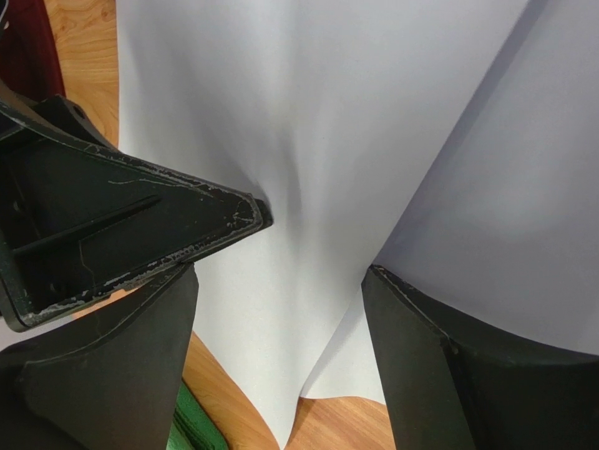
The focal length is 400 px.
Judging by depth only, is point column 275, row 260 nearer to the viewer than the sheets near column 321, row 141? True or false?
False.
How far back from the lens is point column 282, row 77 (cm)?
15.6cm.
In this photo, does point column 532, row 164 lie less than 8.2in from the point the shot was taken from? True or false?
True.
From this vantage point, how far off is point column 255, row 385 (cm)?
24.1cm.
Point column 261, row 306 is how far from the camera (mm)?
212mm.
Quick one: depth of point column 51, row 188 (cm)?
13.8cm.
